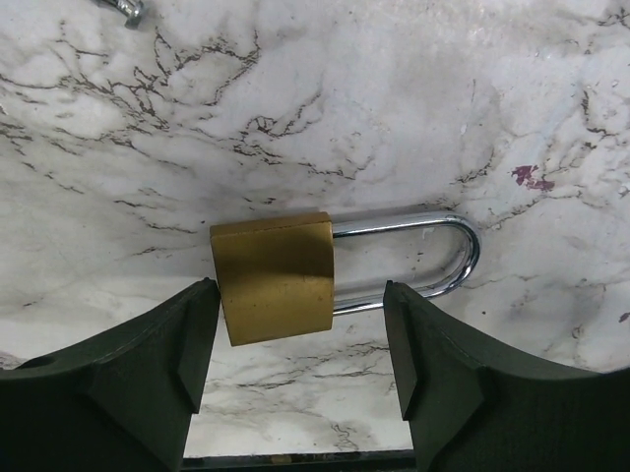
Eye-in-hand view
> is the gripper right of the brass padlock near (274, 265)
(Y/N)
Y.
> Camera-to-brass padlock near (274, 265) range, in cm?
14.7 cm.
